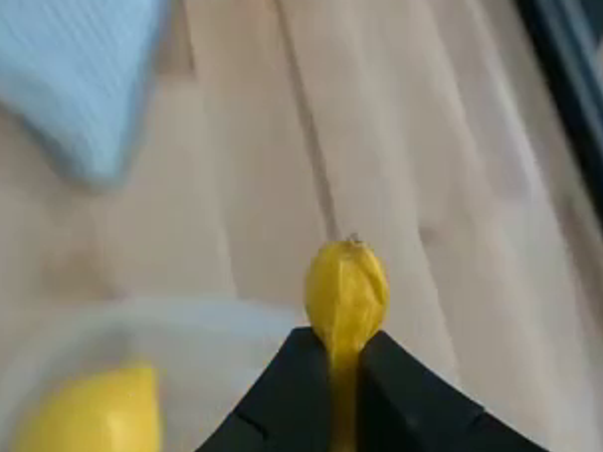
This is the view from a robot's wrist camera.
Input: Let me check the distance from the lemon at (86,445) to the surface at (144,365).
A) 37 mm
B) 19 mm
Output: A
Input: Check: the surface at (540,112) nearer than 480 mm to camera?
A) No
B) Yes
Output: B
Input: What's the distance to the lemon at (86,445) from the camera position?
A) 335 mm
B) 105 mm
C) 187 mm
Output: C
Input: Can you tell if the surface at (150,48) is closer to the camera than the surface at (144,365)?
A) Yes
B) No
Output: B
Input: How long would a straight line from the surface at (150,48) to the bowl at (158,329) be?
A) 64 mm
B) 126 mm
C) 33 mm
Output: B
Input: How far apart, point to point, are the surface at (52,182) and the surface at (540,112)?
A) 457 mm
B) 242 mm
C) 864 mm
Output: B
